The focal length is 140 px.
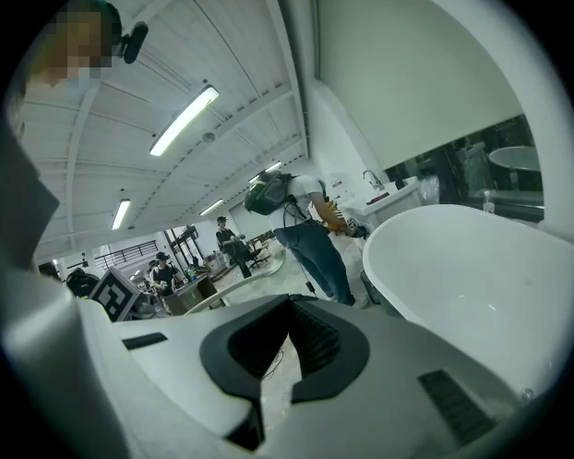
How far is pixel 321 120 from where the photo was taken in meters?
1.892

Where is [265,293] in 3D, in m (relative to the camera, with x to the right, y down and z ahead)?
(-0.373, 1.097, 2.282)

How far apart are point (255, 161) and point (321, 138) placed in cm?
205.4

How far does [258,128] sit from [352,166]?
80.40 inches

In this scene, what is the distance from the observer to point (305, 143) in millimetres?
3699

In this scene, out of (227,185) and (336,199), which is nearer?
(336,199)

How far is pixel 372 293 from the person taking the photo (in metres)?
1.008

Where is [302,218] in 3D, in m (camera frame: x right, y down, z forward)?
(0.111, -0.080, 1.008)

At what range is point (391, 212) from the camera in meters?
0.873

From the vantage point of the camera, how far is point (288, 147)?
353.1 cm

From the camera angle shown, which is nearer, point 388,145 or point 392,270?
point 392,270

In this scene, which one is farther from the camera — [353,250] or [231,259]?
[231,259]

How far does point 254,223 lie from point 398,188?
425.5 centimetres

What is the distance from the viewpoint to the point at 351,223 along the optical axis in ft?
3.657

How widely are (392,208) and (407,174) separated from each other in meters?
0.992

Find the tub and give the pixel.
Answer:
(471, 268)

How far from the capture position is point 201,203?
14.664 feet

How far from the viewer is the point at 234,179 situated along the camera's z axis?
13.272 feet
